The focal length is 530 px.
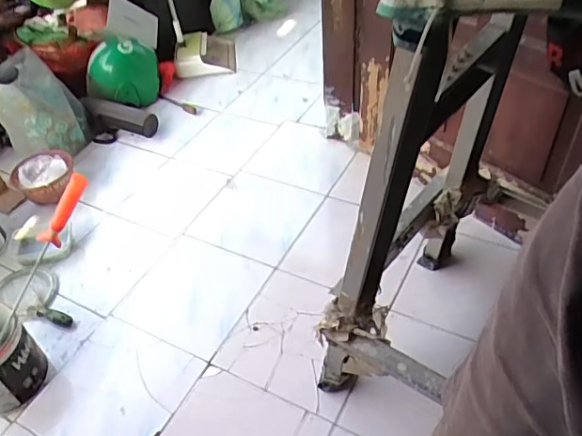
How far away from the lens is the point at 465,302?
118.9 centimetres

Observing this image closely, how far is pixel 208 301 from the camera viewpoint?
1387 millimetres

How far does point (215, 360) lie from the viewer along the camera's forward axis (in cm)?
112.0

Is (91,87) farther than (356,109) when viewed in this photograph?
Yes

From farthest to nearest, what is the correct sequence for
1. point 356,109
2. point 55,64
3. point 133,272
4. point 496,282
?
point 55,64, point 356,109, point 133,272, point 496,282

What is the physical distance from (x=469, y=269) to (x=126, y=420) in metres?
0.851

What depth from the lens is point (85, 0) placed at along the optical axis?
1917 millimetres

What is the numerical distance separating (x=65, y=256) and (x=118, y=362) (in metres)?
0.461

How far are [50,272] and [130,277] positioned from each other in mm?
242

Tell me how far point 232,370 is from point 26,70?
1427 millimetres

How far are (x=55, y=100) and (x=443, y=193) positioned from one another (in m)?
1.367

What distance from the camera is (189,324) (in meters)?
1.394

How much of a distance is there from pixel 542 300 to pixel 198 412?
0.923 metres

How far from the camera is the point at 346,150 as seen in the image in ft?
5.614

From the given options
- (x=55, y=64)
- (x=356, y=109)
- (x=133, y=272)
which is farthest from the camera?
(x=55, y=64)

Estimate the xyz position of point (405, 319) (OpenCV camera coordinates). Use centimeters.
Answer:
(25.2, 22.3, 117.4)

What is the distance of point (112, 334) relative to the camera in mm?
1223

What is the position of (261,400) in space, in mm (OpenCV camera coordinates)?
(-59, 369, 1062)

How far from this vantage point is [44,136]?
171.3cm

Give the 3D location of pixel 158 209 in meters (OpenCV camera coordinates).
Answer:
(-0.399, -0.027, 1.569)

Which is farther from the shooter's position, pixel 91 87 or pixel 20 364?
pixel 91 87

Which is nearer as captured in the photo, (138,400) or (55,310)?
(138,400)

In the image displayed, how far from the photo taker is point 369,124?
1.679 meters
